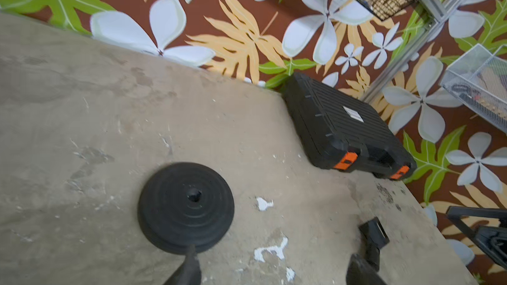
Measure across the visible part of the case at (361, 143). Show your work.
True span ≈ 38.8 cm
Edge pixels: (288, 110), (415, 169)
Span in pixels = sqrt((415 - 288)^2 + (169 - 110)^2) = 140 px
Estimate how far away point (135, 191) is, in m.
0.25
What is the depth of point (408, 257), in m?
0.44
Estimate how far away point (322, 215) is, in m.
0.38
